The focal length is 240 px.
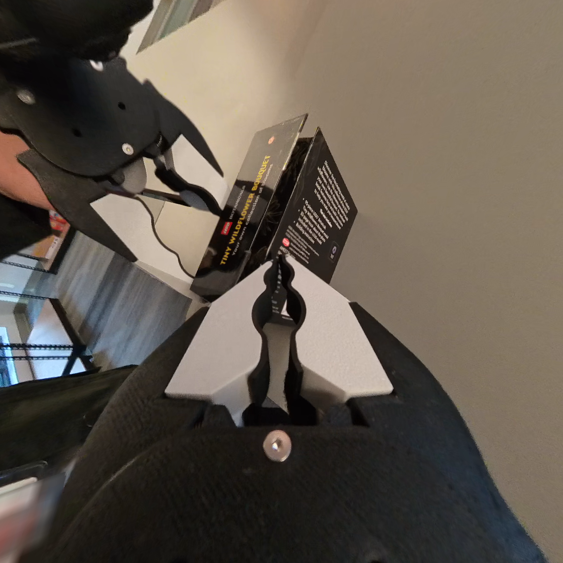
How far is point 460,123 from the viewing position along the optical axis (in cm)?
21.6

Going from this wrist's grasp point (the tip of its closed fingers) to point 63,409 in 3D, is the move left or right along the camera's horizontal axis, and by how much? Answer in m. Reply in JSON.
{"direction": "left", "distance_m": 0.206}

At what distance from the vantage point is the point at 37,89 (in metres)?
0.12

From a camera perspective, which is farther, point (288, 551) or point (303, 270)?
point (303, 270)

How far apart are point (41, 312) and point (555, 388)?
12.641ft

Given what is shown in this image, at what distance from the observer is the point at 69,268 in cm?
285.0

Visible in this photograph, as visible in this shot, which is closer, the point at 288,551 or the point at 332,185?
the point at 288,551

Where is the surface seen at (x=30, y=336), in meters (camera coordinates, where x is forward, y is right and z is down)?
(2.658, -2.826, 0.622)

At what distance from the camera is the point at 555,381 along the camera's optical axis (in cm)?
14.7

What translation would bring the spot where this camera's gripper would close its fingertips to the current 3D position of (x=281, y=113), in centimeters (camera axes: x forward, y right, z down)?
(19.7, 0.2, -23.6)

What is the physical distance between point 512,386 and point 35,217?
0.36 m

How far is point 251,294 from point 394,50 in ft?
1.16

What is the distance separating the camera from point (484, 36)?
8.83 inches

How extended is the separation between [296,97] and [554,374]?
1.336 ft

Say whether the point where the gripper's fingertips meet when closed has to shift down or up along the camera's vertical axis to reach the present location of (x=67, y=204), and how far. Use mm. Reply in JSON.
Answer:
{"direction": "up", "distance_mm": 29}

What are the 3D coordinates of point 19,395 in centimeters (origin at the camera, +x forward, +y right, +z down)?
(21.9, -24.3, 10.5)

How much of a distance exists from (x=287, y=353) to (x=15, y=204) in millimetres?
252

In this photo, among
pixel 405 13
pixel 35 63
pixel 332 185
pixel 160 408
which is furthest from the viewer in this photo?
pixel 405 13

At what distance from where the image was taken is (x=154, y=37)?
3.47 meters

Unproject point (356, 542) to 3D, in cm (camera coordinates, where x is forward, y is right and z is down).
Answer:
(3.8, 1.2, 4.3)

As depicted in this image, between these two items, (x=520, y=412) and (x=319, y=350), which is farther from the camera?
(x=520, y=412)

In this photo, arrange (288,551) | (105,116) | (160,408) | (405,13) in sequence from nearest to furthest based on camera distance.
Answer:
1. (288,551)
2. (160,408)
3. (105,116)
4. (405,13)

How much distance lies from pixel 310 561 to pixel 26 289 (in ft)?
16.09

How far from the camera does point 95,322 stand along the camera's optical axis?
7.052ft

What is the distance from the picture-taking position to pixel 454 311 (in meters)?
0.18

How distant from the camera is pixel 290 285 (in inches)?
4.22

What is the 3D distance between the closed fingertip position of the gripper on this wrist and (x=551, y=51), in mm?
286
